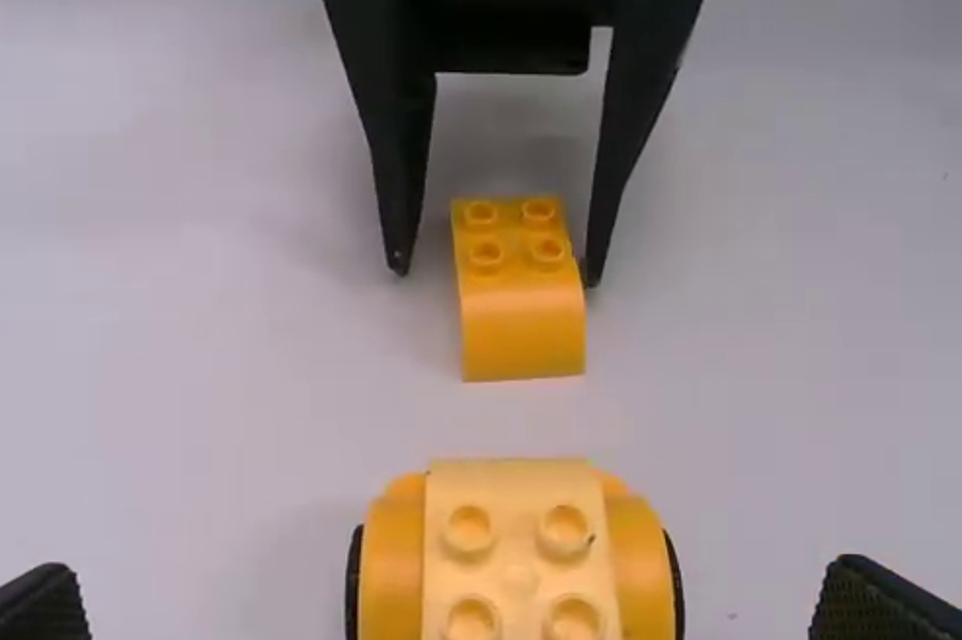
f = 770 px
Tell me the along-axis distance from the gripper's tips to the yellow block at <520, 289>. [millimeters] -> 108 mm ahead.
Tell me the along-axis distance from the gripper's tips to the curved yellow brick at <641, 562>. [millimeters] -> 30 mm ahead.
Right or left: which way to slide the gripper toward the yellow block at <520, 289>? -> Going by the photo, right.
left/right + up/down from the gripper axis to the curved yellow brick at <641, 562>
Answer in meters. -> Move 0.033 m right and 0.022 m down.
